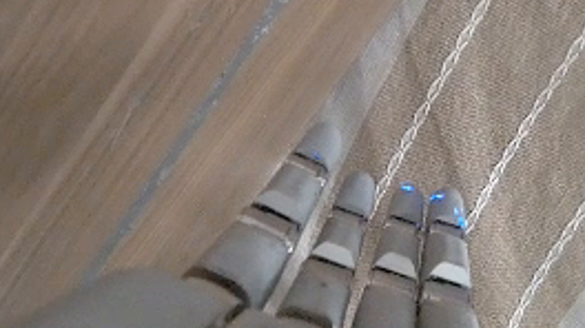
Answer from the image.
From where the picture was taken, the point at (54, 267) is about 35 centimetres away.
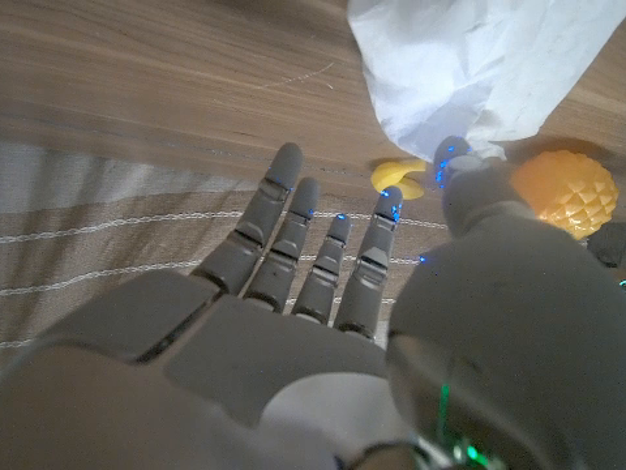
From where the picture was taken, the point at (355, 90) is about 23 centimetres away.
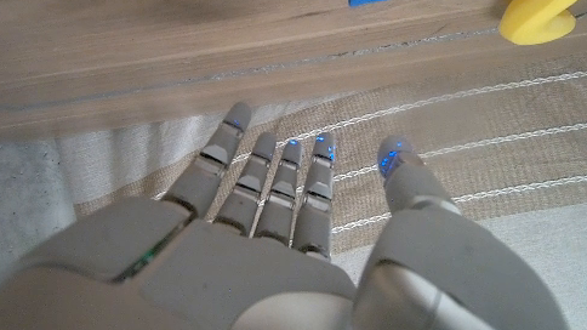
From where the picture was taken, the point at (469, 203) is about 60 centimetres away.
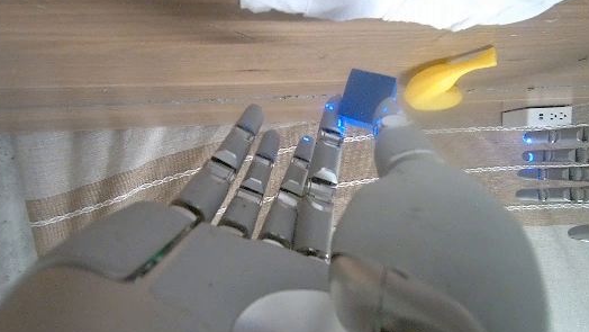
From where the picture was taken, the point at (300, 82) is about 31 centimetres away.
